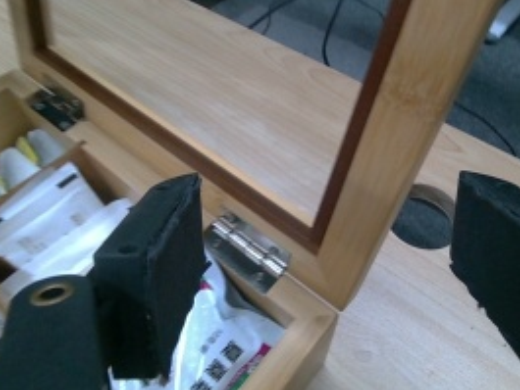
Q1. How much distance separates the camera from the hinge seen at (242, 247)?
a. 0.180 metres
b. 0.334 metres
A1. a

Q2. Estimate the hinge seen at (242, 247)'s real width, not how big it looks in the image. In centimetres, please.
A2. 1.8 centimetres

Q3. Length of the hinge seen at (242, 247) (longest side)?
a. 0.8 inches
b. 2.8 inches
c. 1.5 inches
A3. c

